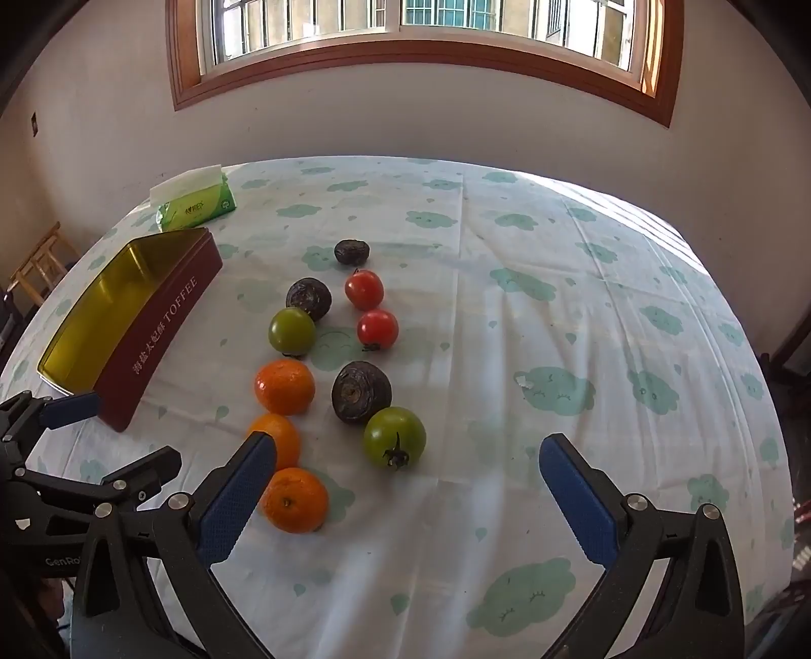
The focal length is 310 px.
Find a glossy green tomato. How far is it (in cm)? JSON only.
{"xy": [395, 431], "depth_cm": 16.3}
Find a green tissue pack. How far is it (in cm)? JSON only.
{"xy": [192, 197], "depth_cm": 36.4}
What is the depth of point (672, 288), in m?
0.318
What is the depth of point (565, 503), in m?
0.083
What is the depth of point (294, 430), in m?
0.176
